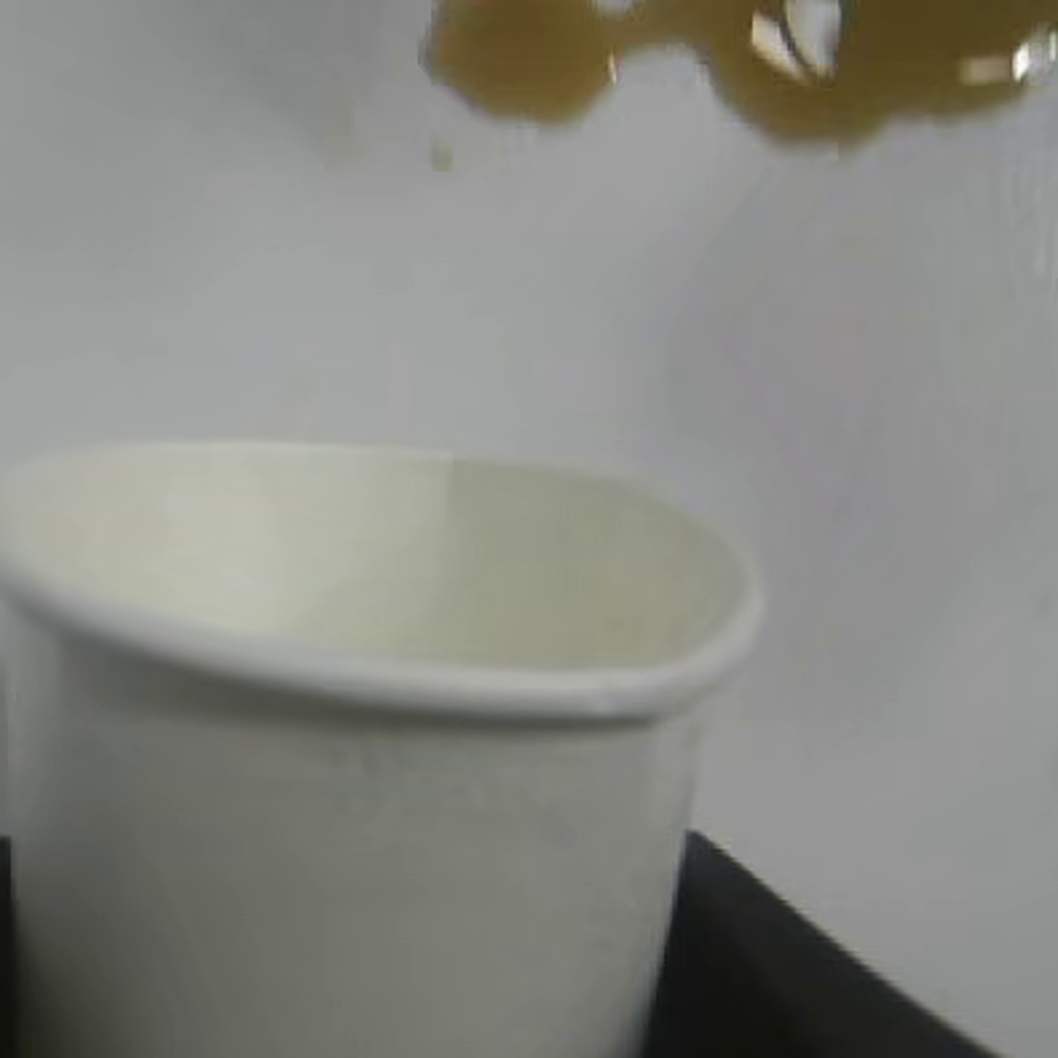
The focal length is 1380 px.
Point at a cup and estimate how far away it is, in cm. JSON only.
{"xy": [357, 708], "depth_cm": 8.2}
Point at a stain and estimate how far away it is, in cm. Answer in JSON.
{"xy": [810, 68], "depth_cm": 18.6}
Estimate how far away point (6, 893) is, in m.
0.111
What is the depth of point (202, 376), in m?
0.189
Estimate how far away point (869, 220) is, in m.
0.186
